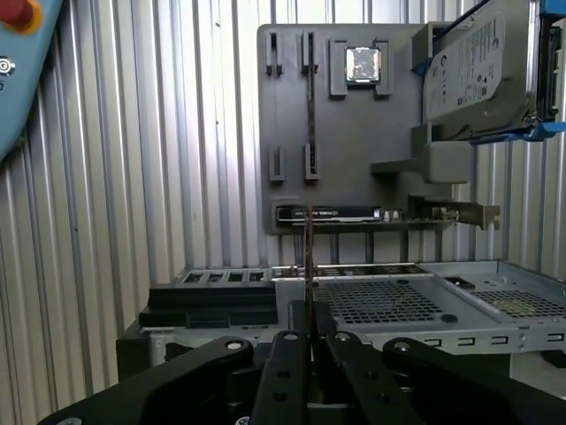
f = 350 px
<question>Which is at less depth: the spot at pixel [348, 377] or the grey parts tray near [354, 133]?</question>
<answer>The spot at pixel [348, 377].</answer>
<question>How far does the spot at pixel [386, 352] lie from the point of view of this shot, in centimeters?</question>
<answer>11.1 cm.</answer>
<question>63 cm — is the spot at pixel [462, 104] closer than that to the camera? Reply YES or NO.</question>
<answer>YES.</answer>
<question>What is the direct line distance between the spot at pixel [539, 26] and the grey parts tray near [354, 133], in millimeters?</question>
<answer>173 mm.</answer>
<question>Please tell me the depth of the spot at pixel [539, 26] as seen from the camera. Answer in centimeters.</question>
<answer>21.9 cm.</answer>
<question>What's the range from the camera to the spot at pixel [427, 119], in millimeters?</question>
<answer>351 mm.</answer>
